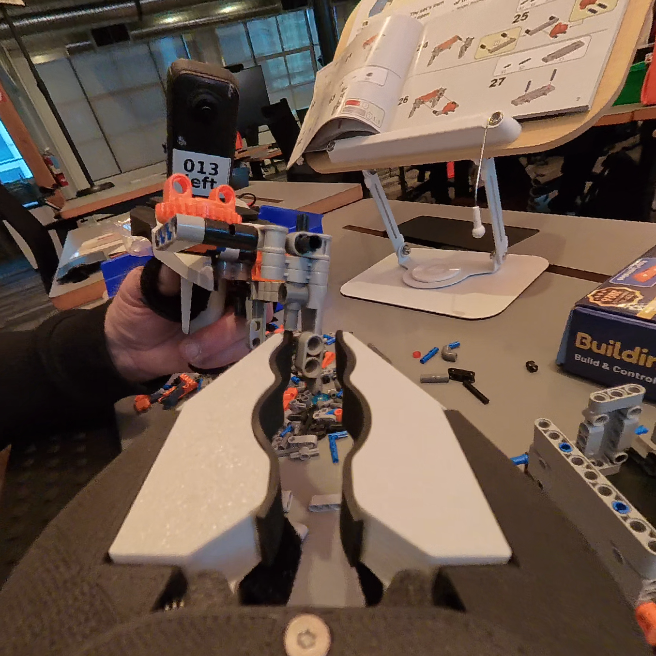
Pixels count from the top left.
[request] Find the distance between the grey connector at [308, 353] and pixel [320, 409].
[reply] 206 mm
[request] Taking 70 mm as the threshold, is the grey connector at [308, 353] beyond it from the camera? (yes/no)
[reply] Yes
[request] Camera distance of pixel [460, 450]?
[reply] 82 mm
[request] Compute the norm of the vector from pixel [460, 450] to pixel [327, 507].
[reply] 195 mm
[request] Tell me how far into the scene pixel [327, 507] sits, measured from the camera.
[reply] 249 mm
[request] Does pixel [320, 409] or pixel [587, 251] sit farther from the camera?
[reply] Pixel [587, 251]
